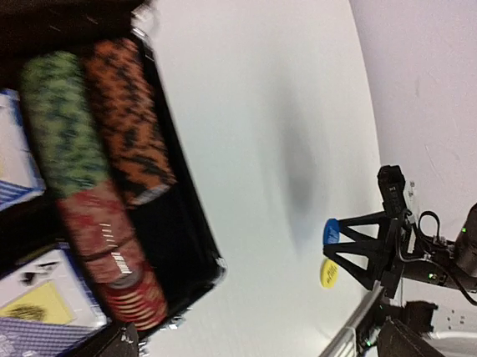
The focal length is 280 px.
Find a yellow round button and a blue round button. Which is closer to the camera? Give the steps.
Yellow round button: pixel (327, 279), depth ≈ 42.6 cm
Blue round button: pixel (331, 233), depth ≈ 35.3 cm
Comparison: 35.3 < 42.6
Answer: blue round button
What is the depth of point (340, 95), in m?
0.472
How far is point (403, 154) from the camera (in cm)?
62.1
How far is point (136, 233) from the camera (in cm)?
18.8
